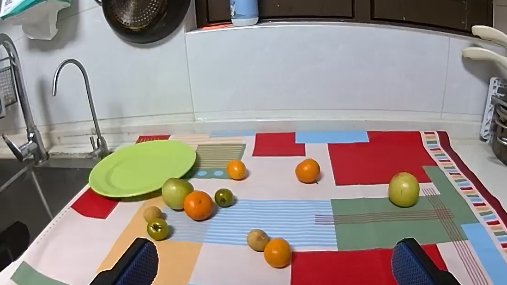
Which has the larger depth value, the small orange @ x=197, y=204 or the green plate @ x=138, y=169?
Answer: That's the green plate.
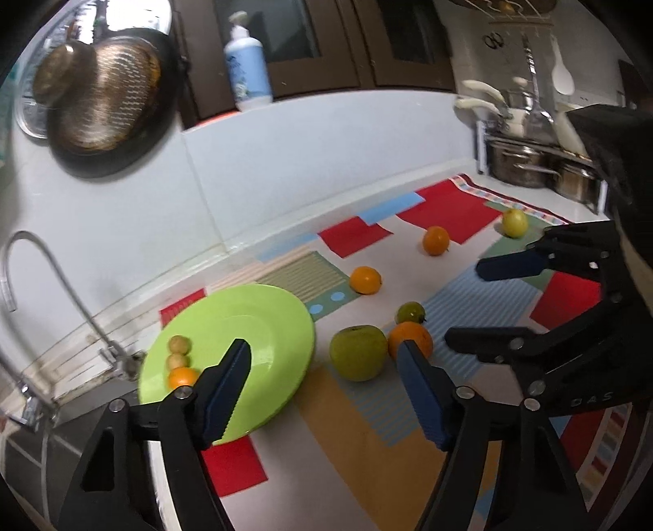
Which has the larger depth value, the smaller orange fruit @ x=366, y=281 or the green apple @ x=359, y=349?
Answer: That's the smaller orange fruit.
